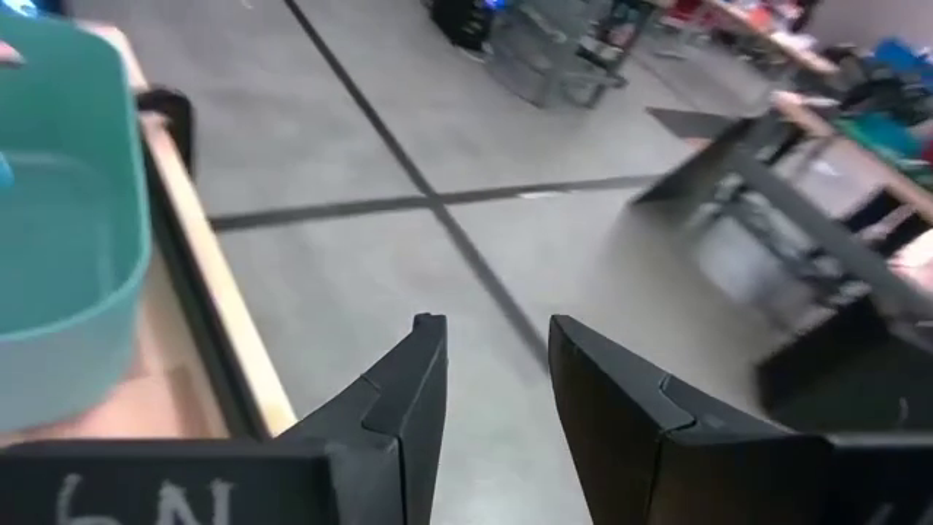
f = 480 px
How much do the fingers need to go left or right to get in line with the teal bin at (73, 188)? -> 0.333m to the left
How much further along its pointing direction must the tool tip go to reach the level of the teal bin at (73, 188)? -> 0.287m
